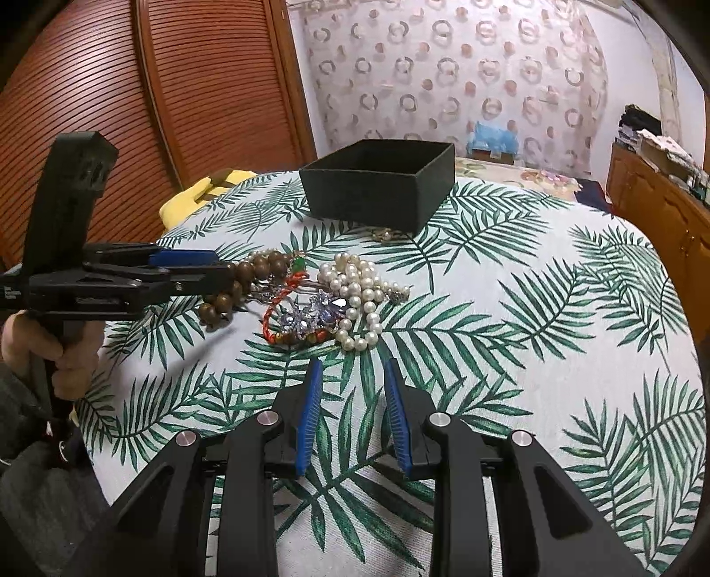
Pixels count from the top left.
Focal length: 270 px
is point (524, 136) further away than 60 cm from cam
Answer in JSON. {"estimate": true}
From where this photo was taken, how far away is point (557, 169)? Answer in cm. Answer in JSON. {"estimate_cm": 143.3}
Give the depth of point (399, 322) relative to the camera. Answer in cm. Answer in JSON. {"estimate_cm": 17.0}
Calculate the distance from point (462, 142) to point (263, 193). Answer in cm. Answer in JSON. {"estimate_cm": 193.3}
